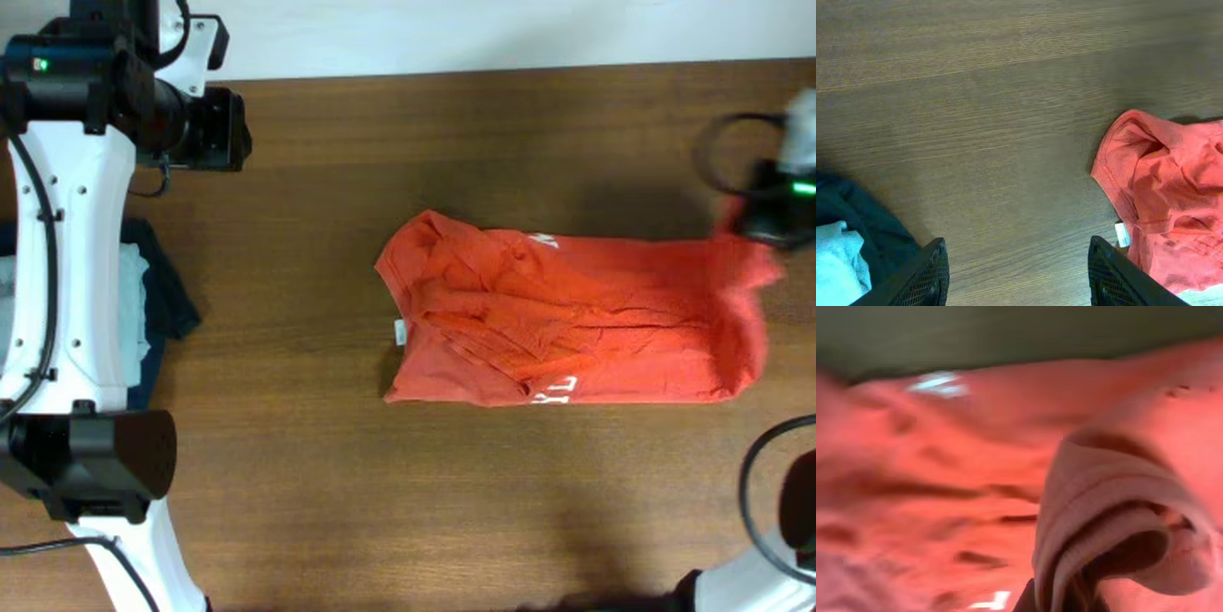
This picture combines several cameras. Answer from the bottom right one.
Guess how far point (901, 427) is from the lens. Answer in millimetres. 345mm
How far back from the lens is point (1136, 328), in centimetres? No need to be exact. 27cm
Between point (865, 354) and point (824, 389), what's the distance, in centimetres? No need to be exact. 6cm
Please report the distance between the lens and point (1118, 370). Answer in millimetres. 279mm
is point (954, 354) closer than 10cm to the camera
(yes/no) no
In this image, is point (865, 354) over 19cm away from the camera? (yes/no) yes
